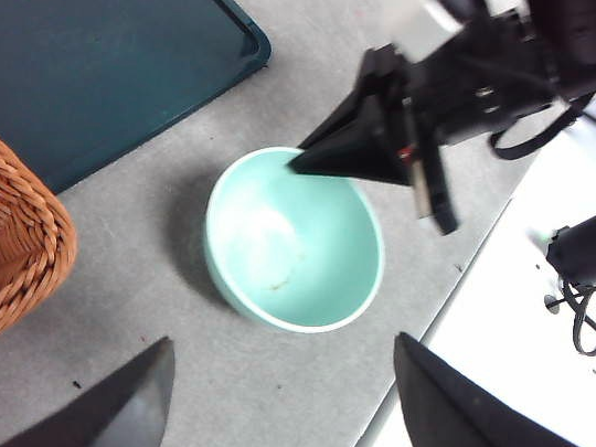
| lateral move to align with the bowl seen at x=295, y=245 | Right 5 millimeters. |
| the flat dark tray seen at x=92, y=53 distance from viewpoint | 368 millimeters. |
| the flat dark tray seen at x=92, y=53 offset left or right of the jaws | Left 143 millimeters. |
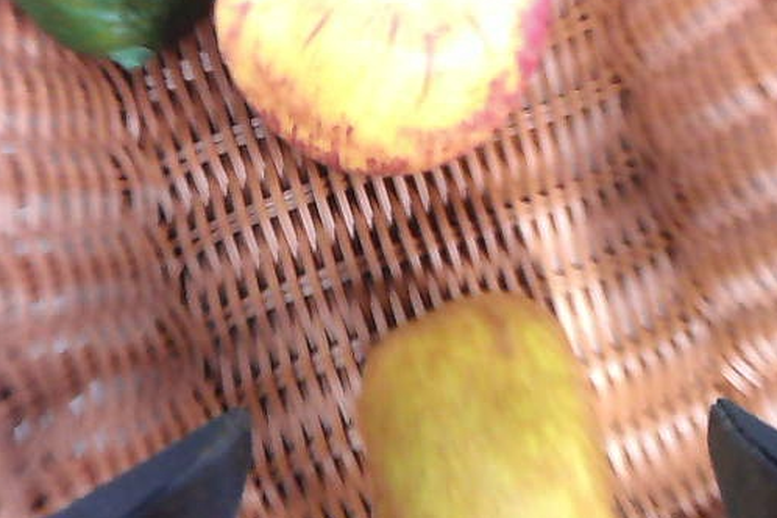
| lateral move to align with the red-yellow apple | Left 19 millimeters. |
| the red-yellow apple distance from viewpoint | 127 millimeters. |
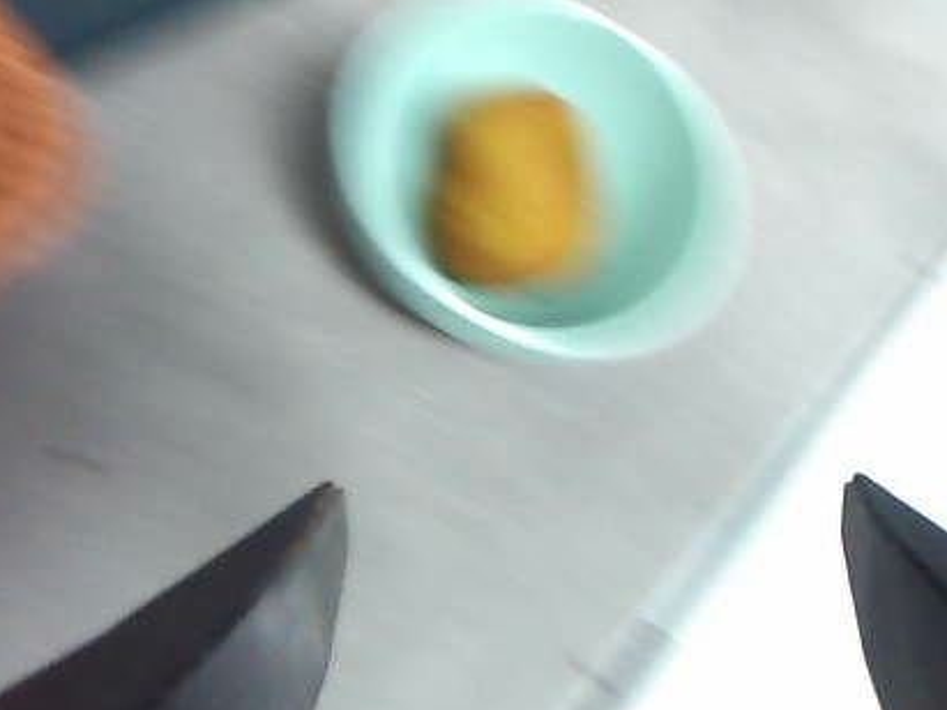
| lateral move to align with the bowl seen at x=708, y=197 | Right 35 millimeters. |
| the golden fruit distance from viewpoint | 317 millimeters. |
